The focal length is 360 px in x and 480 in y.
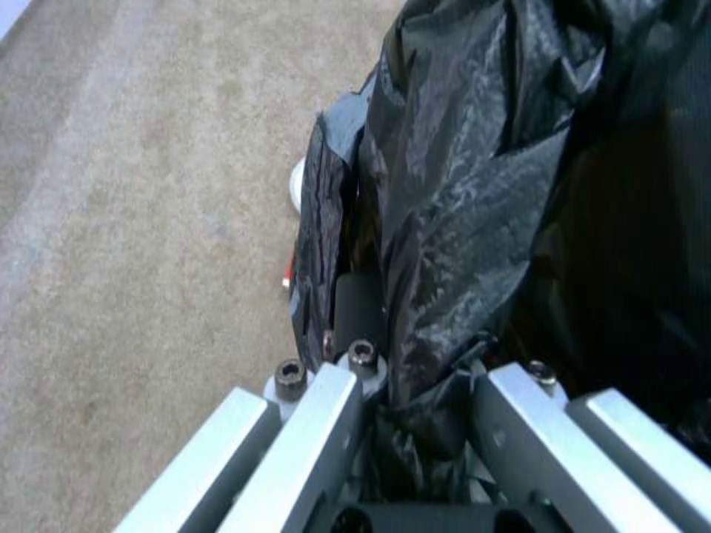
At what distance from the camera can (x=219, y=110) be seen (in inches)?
25.12

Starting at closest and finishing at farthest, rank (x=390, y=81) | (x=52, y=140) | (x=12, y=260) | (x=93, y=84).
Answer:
(x=390, y=81)
(x=12, y=260)
(x=52, y=140)
(x=93, y=84)

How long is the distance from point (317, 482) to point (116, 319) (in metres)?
0.46

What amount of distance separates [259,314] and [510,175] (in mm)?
415

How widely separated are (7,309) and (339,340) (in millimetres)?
512

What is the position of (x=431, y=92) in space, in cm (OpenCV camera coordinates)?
(1.9, -3.2, 8.9)

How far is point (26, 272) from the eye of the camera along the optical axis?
443 mm

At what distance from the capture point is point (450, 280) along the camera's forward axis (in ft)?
0.28

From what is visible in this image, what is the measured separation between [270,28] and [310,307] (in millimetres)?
789

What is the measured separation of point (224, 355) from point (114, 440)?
4.91 inches

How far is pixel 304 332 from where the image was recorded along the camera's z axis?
0.470ft

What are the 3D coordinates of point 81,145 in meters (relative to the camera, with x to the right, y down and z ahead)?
(-0.425, -0.138, 0.554)

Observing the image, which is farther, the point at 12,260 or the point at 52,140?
the point at 52,140

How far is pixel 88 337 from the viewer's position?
41.7 cm

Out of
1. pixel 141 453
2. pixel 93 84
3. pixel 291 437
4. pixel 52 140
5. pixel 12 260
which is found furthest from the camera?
pixel 93 84

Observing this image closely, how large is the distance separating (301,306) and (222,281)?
0.37 meters

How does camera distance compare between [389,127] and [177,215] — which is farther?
[177,215]

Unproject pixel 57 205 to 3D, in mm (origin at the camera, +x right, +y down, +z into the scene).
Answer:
(-414, -61, 496)

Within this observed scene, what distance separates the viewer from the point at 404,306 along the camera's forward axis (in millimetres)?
88

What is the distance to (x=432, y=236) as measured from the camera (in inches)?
3.27

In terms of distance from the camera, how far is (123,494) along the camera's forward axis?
1.145 ft

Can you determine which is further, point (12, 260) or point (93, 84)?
point (93, 84)

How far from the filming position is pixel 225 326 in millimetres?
447
